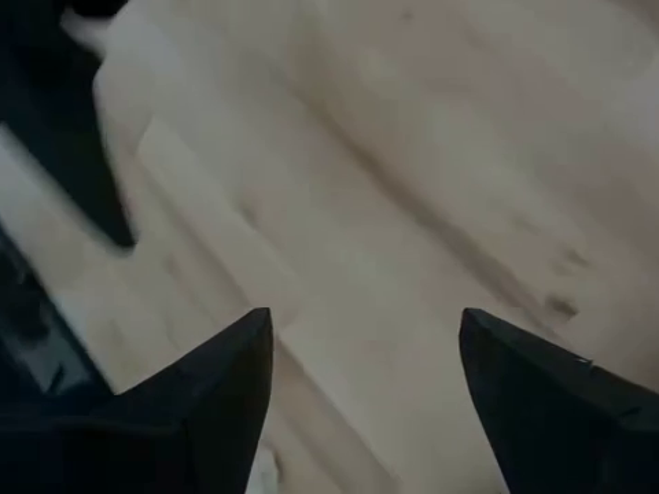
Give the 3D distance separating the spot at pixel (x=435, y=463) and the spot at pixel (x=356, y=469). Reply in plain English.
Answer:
The spot at pixel (x=435, y=463) and the spot at pixel (x=356, y=469) sit about 58 mm from each other.
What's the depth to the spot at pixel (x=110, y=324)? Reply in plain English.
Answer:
Seen from the camera, the spot at pixel (x=110, y=324) lies at a depth of 409 mm.
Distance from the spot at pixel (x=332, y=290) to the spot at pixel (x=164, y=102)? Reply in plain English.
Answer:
The real-world distance between the spot at pixel (x=164, y=102) and the spot at pixel (x=332, y=290) is approximately 192 mm.
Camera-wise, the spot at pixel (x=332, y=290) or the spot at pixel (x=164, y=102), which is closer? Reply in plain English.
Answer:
Looking at the spot at pixel (x=332, y=290) and the spot at pixel (x=164, y=102), the camera sits closer to the spot at pixel (x=332, y=290).
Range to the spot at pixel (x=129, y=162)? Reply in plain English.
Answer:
The image puts the spot at pixel (x=129, y=162) at a depth of 364 mm.
